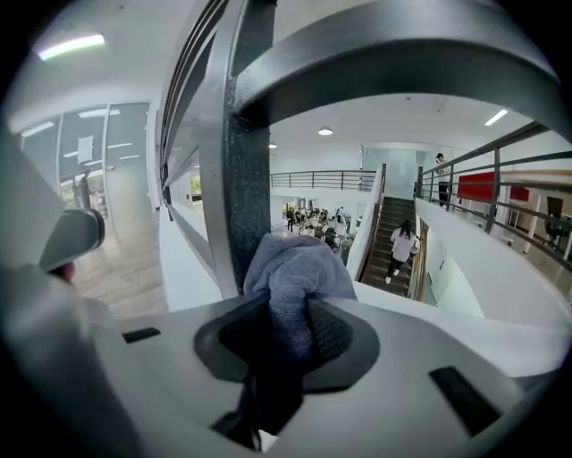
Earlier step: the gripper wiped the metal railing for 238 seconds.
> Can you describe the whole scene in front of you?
I'm looking through a fisheye view from an upper level of a bright, white-walled building, with a grey cloth at my gripper beside a dark metal frame. Beyond it, stairs with railings lead between levels, and a lower area holds people and dark furniture or equipment. Glass panels and a pale wood-look floor are on the left, and a railing with something red behind it is on the right.
> How far away from the viewer does the staircase at (386, 235) sit? Use a full sentence.
The camera sees the staircase at (386, 235) at a depth of 376 cm.
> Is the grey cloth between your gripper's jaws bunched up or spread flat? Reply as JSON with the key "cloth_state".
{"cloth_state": "bunched up"}
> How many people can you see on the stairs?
One person
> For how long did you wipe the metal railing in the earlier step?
I wiped the metal railing for 238 seconds.
